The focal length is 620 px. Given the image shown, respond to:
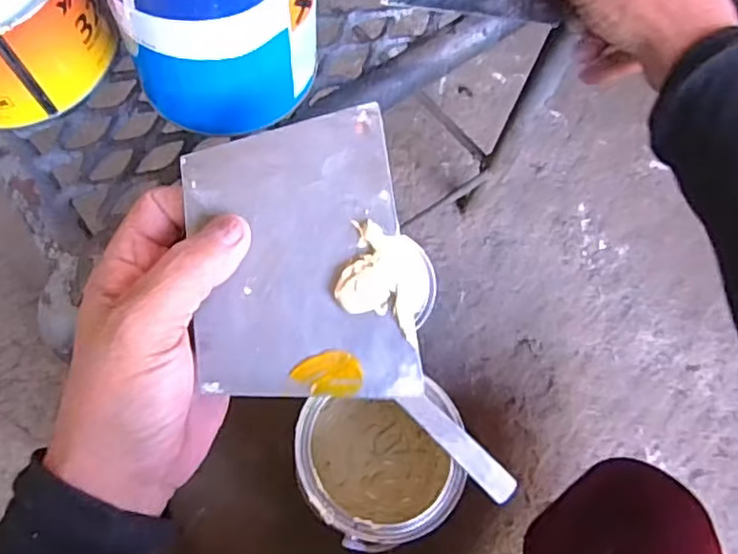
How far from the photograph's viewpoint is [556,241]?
0.869 m

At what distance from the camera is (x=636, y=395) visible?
2.684 ft

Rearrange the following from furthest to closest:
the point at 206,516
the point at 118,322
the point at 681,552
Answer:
1. the point at 206,516
2. the point at 681,552
3. the point at 118,322

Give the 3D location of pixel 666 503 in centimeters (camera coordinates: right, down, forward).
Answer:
(24.4, 18.7, 57.1)

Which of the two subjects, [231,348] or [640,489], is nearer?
[231,348]

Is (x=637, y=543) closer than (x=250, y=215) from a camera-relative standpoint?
No

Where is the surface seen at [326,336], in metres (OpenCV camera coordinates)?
(-0.018, 0.023, 0.253)

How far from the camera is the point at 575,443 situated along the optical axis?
2.589ft

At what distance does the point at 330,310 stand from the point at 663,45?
215 millimetres

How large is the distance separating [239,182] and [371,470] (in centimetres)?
56.2

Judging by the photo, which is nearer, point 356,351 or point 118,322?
point 118,322

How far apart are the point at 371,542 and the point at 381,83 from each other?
41.7 centimetres

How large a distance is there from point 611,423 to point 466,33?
1.917 feet

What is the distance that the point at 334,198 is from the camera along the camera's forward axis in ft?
0.852

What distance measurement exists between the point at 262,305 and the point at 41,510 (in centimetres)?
11.1

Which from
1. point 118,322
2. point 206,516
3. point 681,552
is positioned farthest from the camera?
point 206,516

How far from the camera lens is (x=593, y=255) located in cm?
86.9

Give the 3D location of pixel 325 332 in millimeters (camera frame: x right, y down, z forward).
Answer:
(-19, 22, 253)

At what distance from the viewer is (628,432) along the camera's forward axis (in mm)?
802

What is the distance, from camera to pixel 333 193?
0.260 meters

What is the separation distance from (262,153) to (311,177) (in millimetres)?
23

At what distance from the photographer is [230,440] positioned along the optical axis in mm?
708

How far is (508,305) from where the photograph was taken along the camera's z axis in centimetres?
83.7
